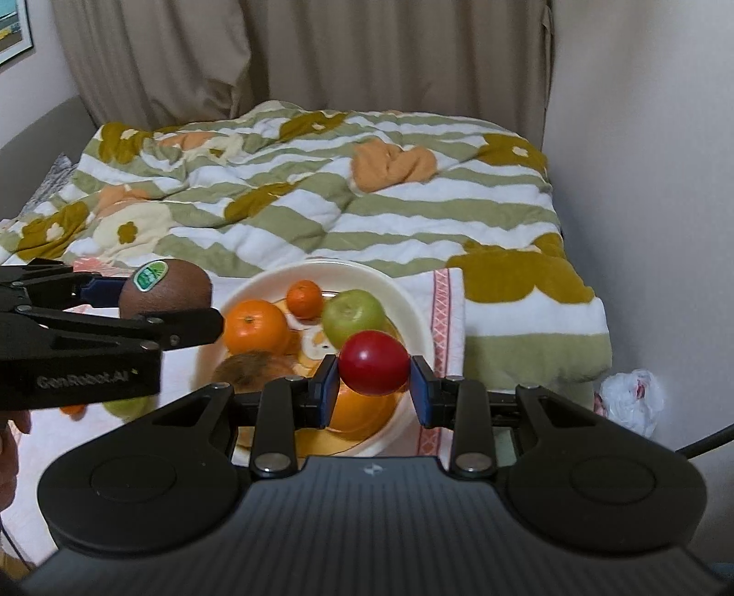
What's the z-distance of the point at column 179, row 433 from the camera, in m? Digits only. 0.060
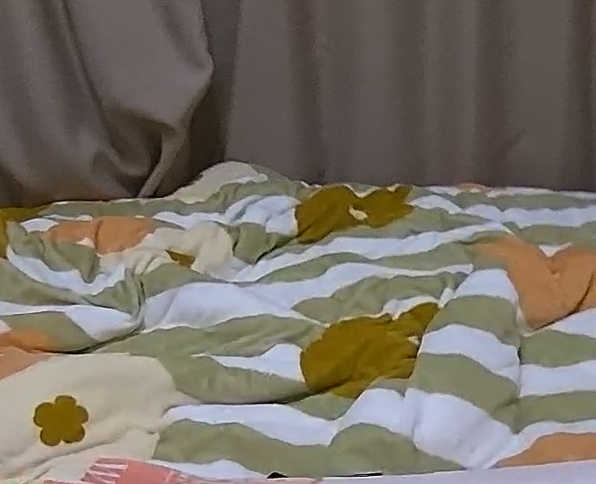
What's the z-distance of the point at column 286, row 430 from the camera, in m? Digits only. 0.731
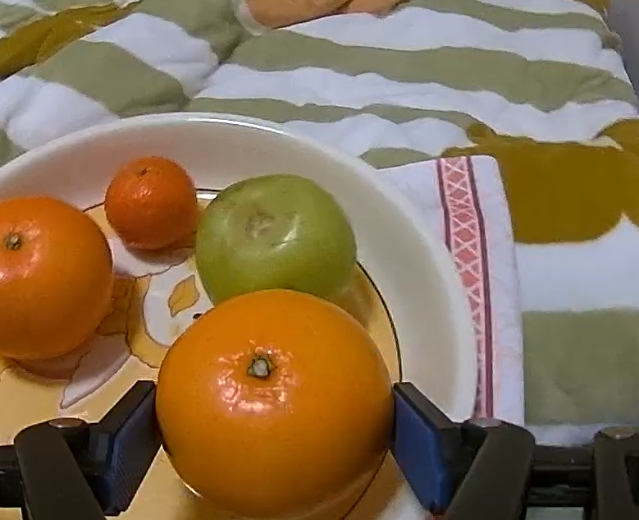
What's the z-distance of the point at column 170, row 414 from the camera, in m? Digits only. 0.123
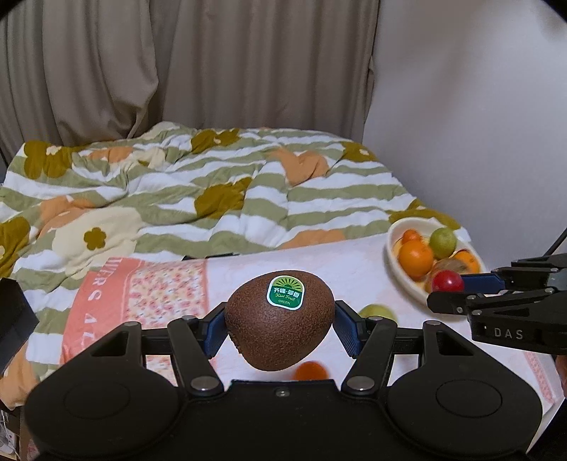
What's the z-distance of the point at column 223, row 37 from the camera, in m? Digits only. 0.936
